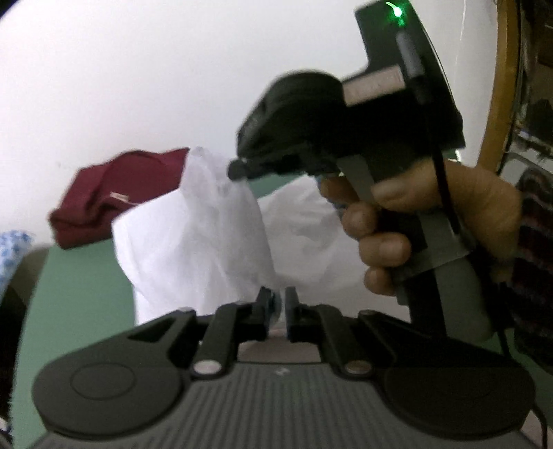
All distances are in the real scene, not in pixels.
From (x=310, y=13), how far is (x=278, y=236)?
1.704 ft

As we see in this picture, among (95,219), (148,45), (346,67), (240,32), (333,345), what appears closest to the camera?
(333,345)

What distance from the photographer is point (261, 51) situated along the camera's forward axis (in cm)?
44.4

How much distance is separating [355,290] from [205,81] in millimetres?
459

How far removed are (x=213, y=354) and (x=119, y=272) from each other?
0.263m

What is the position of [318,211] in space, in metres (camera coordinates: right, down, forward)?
(0.047, -0.028, 0.348)

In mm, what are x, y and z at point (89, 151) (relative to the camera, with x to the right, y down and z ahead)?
(-384, -159, 386)

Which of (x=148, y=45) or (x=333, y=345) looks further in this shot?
(x=148, y=45)

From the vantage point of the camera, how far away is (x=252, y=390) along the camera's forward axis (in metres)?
0.051

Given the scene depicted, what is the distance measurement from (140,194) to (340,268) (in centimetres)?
28.1

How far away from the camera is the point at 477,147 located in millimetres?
1080

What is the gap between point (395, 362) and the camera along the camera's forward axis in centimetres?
5.9

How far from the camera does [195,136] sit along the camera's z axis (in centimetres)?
48.7

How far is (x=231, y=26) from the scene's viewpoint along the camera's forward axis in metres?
0.386

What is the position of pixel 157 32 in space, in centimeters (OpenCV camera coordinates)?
(-23.6, -37.2, 33.0)

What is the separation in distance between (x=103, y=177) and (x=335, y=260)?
0.359 metres

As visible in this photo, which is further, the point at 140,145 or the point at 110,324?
the point at 140,145

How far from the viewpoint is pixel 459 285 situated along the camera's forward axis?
0.347ft

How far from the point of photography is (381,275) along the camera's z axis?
13.6 centimetres

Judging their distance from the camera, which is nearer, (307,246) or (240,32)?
(307,246)

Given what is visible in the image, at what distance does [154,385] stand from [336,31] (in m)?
0.694

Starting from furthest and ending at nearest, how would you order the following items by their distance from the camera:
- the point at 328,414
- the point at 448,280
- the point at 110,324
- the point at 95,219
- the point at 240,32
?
1. the point at 240,32
2. the point at 95,219
3. the point at 110,324
4. the point at 448,280
5. the point at 328,414

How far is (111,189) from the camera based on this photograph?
1.008 ft
